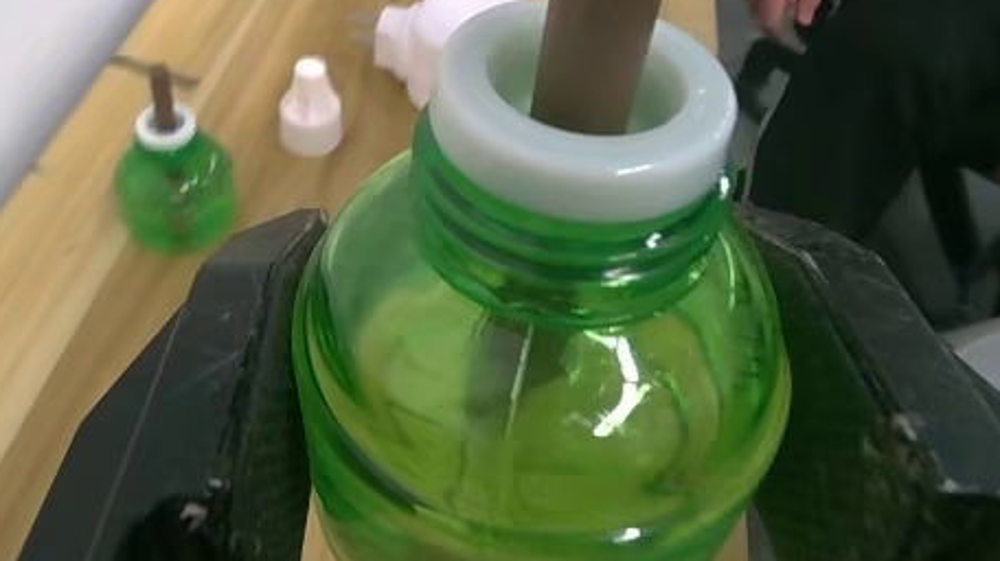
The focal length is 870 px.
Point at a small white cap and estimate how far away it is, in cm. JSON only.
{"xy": [314, 104], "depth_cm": 34.0}
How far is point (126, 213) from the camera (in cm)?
31.1
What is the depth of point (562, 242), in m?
0.063
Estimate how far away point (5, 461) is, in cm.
25.6
